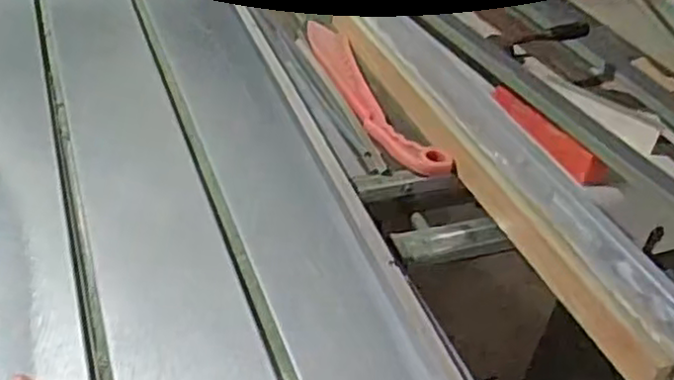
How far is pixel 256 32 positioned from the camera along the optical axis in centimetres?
98.6

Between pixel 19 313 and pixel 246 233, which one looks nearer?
pixel 19 313

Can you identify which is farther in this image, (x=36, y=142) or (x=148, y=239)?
(x=36, y=142)

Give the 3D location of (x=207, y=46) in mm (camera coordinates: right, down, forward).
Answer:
(-179, -198, 958)

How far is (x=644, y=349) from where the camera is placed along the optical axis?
23.38 inches

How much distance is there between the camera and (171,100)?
2.810ft

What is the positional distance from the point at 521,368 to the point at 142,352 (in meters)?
0.978

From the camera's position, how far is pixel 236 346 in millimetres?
592

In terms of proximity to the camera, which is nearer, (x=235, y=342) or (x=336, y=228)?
(x=235, y=342)

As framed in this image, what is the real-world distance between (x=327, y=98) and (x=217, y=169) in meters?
0.185

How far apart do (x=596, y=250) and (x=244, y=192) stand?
35.5cm

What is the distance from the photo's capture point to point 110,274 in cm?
64.2

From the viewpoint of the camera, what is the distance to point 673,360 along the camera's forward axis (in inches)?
22.50

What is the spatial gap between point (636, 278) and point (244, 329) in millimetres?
340

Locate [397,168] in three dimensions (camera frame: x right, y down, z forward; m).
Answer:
(0.069, -0.024, 0.793)

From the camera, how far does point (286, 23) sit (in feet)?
3.325

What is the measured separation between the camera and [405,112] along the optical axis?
877mm

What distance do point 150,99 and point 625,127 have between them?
55.1cm

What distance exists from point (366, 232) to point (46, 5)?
617 mm

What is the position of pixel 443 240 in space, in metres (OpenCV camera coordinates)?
(0.121, 0.058, 0.790)

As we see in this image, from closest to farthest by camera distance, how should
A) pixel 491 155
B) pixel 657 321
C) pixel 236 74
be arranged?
pixel 657 321 → pixel 491 155 → pixel 236 74

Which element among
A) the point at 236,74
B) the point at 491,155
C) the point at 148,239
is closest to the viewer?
the point at 148,239

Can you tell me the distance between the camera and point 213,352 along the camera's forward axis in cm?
58.8
